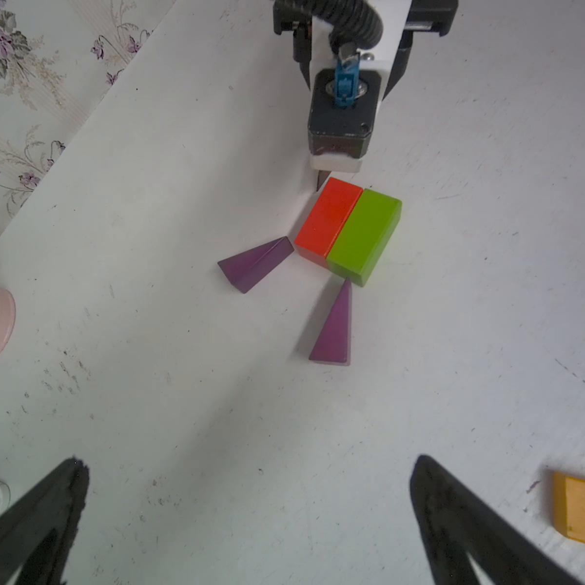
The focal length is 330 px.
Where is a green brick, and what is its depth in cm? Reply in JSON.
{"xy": [368, 228], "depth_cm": 24.2}
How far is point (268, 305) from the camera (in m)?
0.286
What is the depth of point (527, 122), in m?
0.248
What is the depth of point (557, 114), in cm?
24.2
